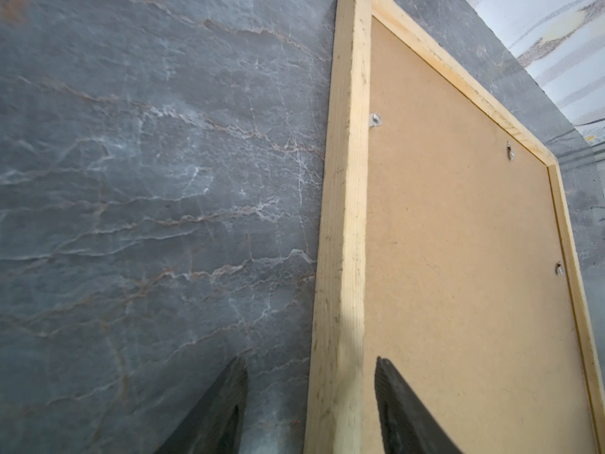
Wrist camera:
depth of the backing panel at (465, 255)
[inches] A rough figure will do. Return JSON. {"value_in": 7}
Find which of the point at (438, 392) and the table at (132, 197) lies farther from the camera. Return JSON. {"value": "point at (438, 392)"}
Looking at this photo, what's the depth of the point at (247, 332) (inches)? A rough figure will do. Return JSON. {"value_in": 4}
How much more distant than the point at (227, 371) is the point at (436, 279) (inches)? A rough figure will do. Return JSON. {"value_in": 3}
